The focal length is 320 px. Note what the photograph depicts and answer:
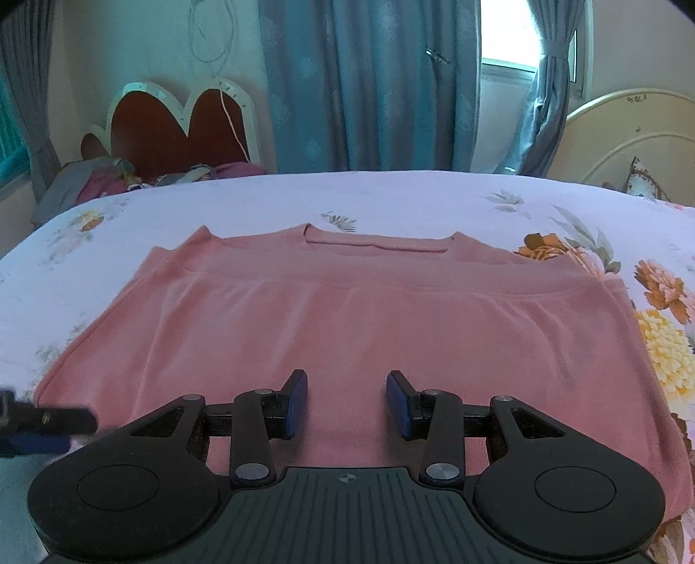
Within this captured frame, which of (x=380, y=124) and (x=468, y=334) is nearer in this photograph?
(x=468, y=334)

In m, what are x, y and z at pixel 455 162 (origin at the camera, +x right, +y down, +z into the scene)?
(0.444, -0.542, 1.160)

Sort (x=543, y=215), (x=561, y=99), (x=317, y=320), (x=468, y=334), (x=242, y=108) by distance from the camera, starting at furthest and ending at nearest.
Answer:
1. (x=242, y=108)
2. (x=561, y=99)
3. (x=543, y=215)
4. (x=317, y=320)
5. (x=468, y=334)

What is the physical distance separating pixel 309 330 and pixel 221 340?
72 mm

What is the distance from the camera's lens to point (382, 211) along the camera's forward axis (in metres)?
0.40

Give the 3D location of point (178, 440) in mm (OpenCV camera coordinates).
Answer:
(-38, 33, 63)

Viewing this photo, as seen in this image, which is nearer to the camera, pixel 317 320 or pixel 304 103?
pixel 317 320

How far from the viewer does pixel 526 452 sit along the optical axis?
57 millimetres

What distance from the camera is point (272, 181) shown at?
0.52 meters

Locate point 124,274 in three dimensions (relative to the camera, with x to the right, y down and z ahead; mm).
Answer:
(-285, -30, 347)

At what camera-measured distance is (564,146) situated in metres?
1.01

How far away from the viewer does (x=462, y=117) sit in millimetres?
1025

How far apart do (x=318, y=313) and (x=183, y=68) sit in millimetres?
1677

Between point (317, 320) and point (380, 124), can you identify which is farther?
point (380, 124)

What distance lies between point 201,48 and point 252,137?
57.7 centimetres

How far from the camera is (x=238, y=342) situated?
0.24 meters

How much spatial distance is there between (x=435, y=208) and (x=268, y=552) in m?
0.41

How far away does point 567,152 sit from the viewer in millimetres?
1024

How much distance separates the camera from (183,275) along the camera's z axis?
322mm

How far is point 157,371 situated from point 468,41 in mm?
1291

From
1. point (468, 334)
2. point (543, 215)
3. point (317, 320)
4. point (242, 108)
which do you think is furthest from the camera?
point (242, 108)

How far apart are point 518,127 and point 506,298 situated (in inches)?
48.44

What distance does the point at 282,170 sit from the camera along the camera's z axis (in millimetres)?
1384
